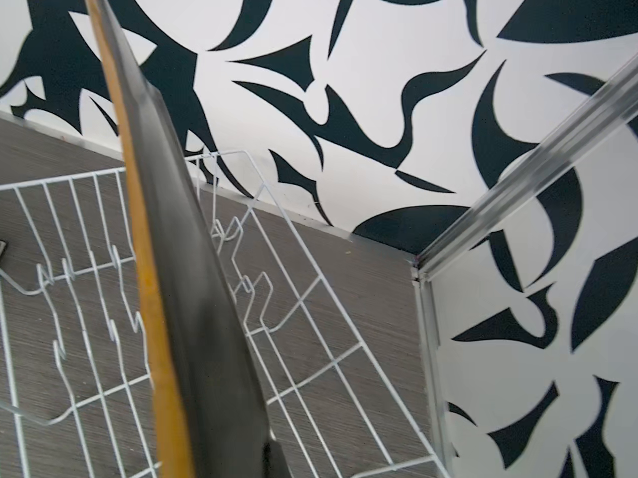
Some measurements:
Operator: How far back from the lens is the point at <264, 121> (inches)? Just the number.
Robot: 20.3
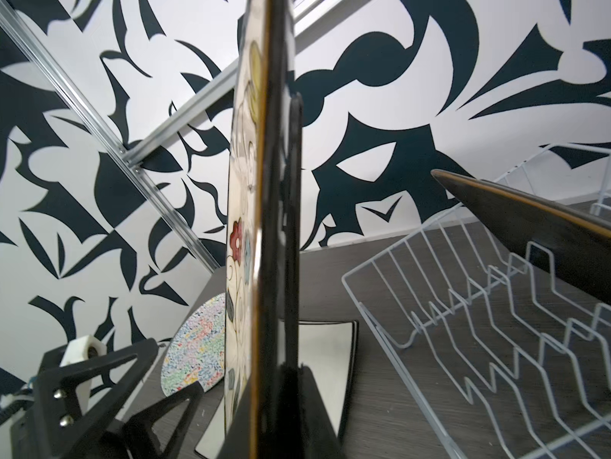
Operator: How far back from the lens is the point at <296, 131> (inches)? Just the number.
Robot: 3.1
